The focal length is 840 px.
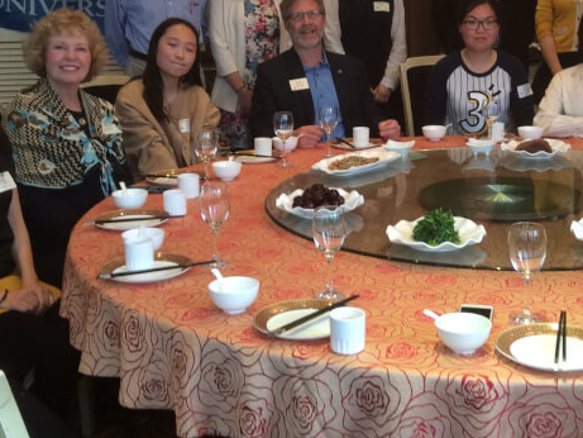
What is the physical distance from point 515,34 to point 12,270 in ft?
9.88

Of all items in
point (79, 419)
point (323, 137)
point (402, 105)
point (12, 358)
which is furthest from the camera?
point (402, 105)

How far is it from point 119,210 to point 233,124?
6.36 feet

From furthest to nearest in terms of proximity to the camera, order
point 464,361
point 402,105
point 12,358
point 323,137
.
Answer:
point 402,105
point 323,137
point 12,358
point 464,361

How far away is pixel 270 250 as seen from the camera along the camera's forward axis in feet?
6.56

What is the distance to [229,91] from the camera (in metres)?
4.16

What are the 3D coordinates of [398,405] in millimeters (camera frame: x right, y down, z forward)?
(172, 295, 1347)

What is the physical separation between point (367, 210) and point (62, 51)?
130cm

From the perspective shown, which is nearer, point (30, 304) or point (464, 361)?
point (464, 361)

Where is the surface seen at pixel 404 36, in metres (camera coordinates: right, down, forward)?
(0.59, -0.96, 4.31)

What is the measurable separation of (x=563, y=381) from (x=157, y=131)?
226 cm

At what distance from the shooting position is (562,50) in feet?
13.6

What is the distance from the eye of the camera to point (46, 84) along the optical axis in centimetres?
297

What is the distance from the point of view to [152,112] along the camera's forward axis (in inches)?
130

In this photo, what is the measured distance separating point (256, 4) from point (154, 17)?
505 millimetres

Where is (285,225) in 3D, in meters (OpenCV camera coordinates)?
(-0.02, 0.02, 2.14)

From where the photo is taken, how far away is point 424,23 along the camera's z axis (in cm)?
523

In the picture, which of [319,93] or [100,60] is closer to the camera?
[100,60]

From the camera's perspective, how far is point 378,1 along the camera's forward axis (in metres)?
4.18

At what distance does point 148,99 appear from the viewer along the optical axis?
3312 millimetres

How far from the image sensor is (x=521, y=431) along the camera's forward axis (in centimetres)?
131

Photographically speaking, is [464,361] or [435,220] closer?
[464,361]

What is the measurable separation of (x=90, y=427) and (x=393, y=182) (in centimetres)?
117
